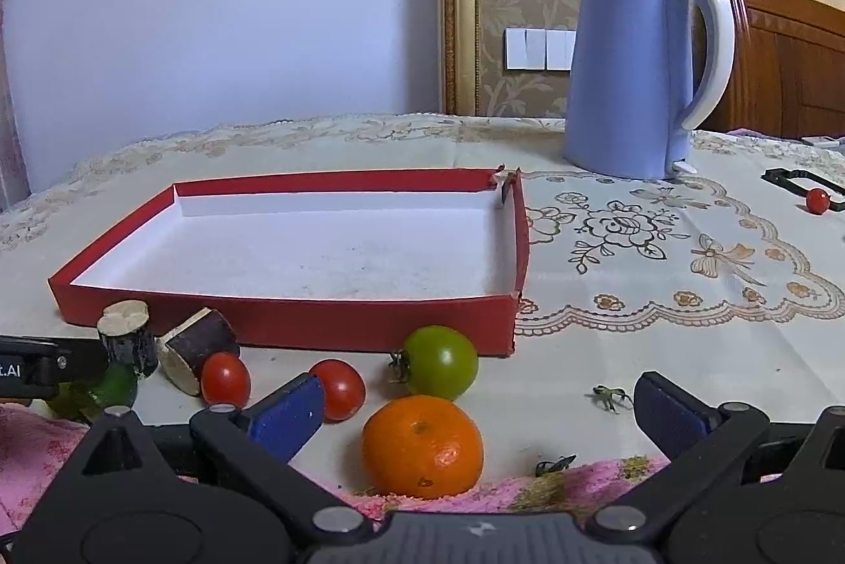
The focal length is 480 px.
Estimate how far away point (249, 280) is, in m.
0.300
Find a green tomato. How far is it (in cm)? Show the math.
Location: (437, 363)
Edge pixels: (408, 338), (466, 388)
Size in the image = √((466 - 408)² + (388 - 338)²) = 77 px
Physical size ≈ 3.3 cm
Distance = focal length × physical size / size in the image = 480 × 3.3 / 77 = 20.6 cm
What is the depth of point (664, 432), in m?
0.107
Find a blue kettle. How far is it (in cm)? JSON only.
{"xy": [634, 107], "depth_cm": 45.9}
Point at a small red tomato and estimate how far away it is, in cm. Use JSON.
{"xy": [344, 386], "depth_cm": 19.4}
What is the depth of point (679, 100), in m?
0.450
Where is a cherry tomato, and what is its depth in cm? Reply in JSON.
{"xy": [816, 197], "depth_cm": 41.2}
